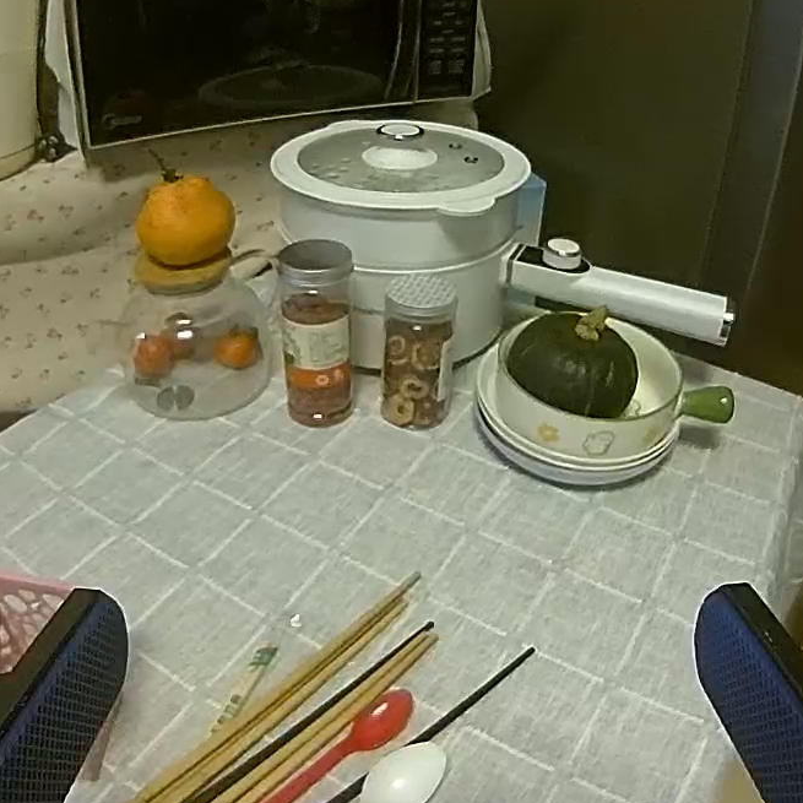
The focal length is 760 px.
Sliding a ruler held flat across the picture from its bottom edge upward, which of the red spoon near (385,722) or the green squash near (563,357) does the ruler reach first?
the red spoon
If a tool sweeps the white spoon near (399,782) rightward in the camera image, does the white spoon near (399,782) get closer to the green squash near (563,357)?
yes
Is the green squash near (563,357) neither right of the centre nor in the exact middle of the photo?
no
A horizontal line sweeps up the photo from the bottom edge. Which of the green squash near (563,357) or the red spoon near (385,722) does it touch first?
the red spoon
